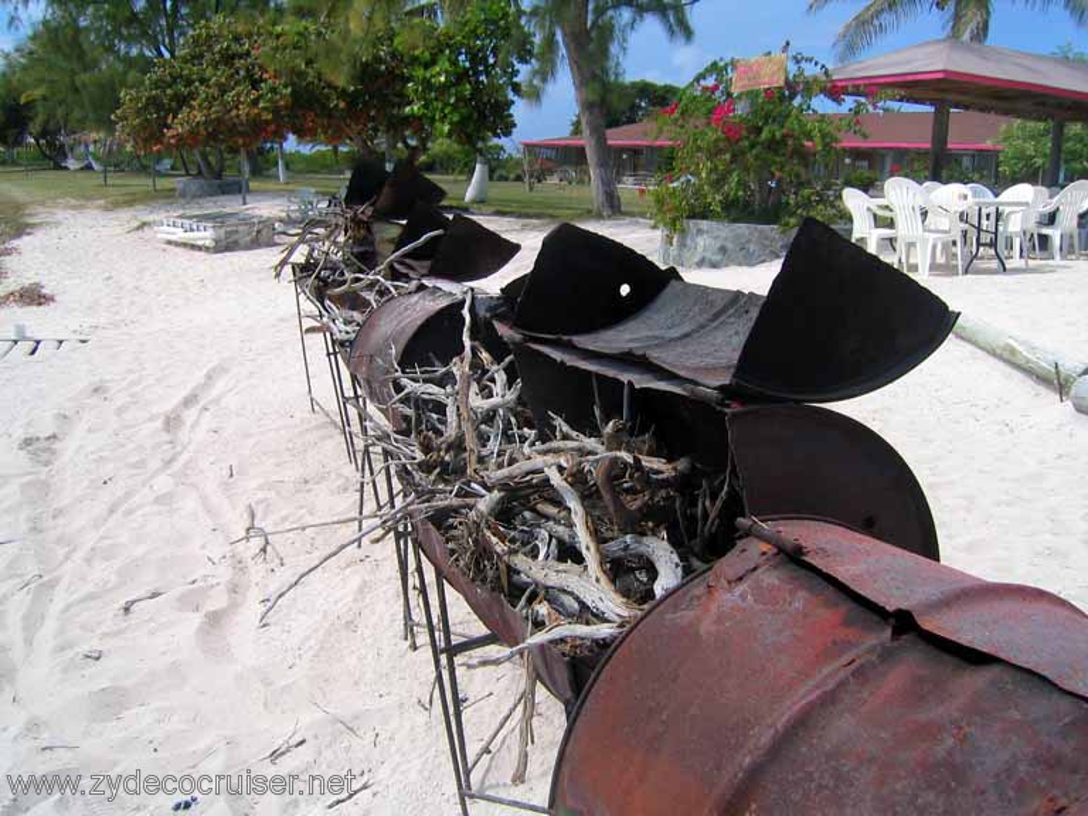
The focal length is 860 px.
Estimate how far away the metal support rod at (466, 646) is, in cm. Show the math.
Edges: (442, 652), (497, 636)
Real size ~ 18.5 cm
Size in the image = sqrt((497 - 442)**2 + (652 - 636)**2) = 57 px
Depth = focal length * real size / size in the image = 860 * 18.5 / 57 = 279.1 cm
